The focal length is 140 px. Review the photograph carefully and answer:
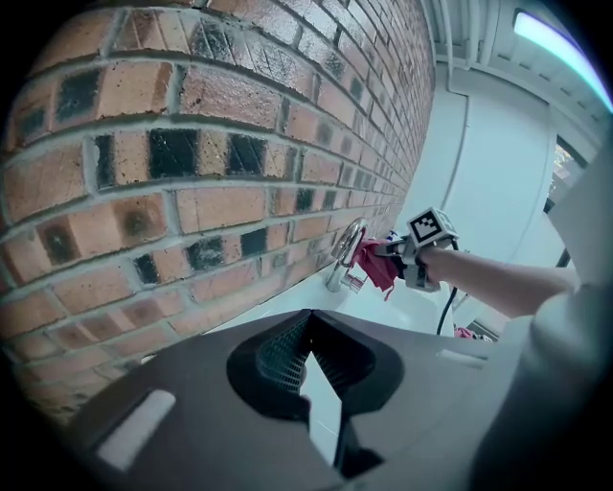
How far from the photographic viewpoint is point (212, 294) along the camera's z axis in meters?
0.196

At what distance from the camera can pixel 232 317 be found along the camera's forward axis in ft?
0.829

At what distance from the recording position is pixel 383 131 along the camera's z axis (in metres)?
0.340

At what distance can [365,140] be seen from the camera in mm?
297

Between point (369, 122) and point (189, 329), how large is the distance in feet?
1.853

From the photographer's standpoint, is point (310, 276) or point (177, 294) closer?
point (177, 294)

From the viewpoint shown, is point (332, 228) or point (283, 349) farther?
point (332, 228)

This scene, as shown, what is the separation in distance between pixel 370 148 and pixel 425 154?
1.365 meters

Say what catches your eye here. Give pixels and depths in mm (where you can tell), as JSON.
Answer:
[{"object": "faucet", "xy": [345, 252]}, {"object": "cloth", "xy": [377, 264], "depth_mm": 348}]

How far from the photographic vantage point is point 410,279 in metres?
0.257

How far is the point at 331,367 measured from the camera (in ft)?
0.260

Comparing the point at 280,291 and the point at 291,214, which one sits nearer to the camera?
the point at 291,214

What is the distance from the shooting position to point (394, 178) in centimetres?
63.2

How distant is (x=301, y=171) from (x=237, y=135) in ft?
0.362

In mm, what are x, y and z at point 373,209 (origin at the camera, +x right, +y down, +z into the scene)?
(277, -145, 582)

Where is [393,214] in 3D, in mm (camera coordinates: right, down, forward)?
(673, -231, 1043)

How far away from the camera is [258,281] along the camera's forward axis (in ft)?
0.867

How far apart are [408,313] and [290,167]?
2.080ft
